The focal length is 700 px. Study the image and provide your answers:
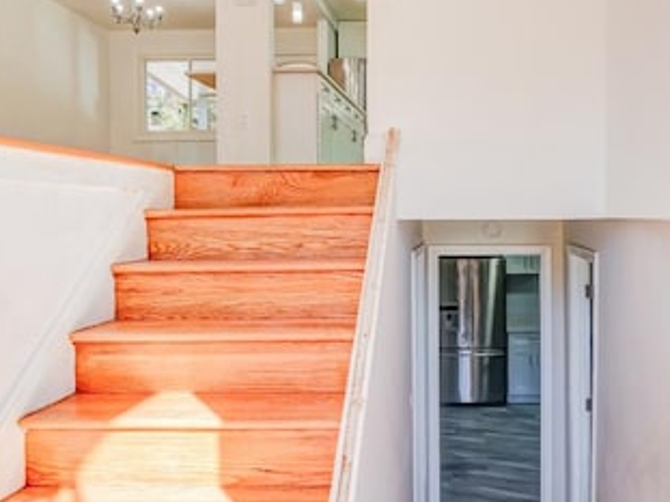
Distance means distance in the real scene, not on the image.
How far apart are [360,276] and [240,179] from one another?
0.97 meters

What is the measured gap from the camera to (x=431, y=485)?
183 inches

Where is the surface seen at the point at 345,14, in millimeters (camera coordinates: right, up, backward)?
(165, 3021, -8874)

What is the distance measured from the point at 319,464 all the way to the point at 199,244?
121 centimetres

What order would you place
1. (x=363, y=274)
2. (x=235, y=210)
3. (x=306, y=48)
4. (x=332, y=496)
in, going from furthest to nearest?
(x=306, y=48)
(x=235, y=210)
(x=363, y=274)
(x=332, y=496)

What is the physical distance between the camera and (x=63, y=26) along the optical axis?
26.5ft

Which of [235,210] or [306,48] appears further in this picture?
[306,48]

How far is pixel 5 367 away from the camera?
2070 mm

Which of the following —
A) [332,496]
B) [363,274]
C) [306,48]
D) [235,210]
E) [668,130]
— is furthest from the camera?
[306,48]

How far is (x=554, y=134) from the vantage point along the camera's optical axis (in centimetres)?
302

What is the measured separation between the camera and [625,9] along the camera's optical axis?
2.55 meters

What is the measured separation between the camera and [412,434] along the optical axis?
3854mm

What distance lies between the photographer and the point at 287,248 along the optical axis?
2.80m

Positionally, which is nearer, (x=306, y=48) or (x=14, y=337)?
(x=14, y=337)

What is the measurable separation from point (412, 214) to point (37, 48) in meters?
5.86

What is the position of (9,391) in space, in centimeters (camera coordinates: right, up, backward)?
(-85, -37, -206)

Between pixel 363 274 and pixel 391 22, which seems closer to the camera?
pixel 363 274

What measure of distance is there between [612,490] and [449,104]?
6.67 ft

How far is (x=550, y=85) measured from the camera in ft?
9.92

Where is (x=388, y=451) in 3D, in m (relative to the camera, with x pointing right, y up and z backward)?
(0.21, -0.73, -2.57)

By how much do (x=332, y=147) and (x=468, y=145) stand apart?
10.6 feet

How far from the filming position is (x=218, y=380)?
2.25m

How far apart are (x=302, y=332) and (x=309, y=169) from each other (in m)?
1.08
